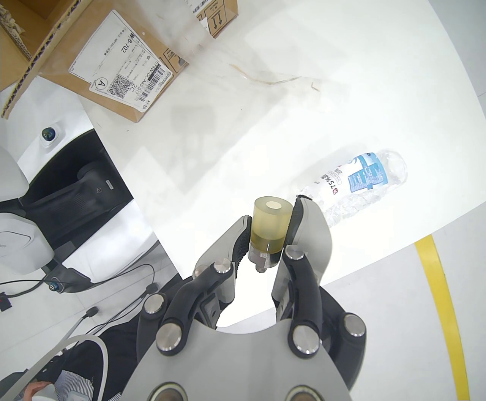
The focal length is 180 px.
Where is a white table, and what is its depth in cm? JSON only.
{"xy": [265, 95], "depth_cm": 29.0}
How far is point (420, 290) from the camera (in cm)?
87.3
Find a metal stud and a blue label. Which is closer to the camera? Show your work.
Metal stud: at (267, 228), depth ≈ 10.6 cm
Blue label: at (357, 186), depth ≈ 24.6 cm
Depths: 10.6 < 24.6
Answer: metal stud
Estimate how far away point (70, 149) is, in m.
0.591
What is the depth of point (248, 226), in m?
0.113
